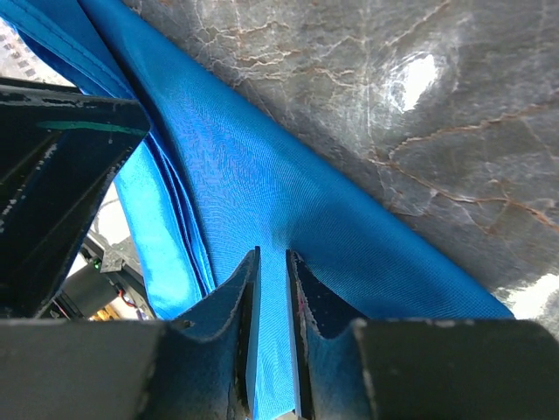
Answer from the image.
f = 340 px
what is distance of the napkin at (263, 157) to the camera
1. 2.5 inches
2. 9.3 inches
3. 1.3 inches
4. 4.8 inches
4
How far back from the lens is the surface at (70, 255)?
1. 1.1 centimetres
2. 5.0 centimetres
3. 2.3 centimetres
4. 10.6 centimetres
4
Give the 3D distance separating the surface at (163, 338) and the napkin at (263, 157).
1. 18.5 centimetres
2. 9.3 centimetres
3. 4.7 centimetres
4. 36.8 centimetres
2
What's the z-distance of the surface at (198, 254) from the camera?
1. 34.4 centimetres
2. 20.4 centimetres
2
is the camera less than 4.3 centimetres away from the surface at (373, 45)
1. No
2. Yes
1
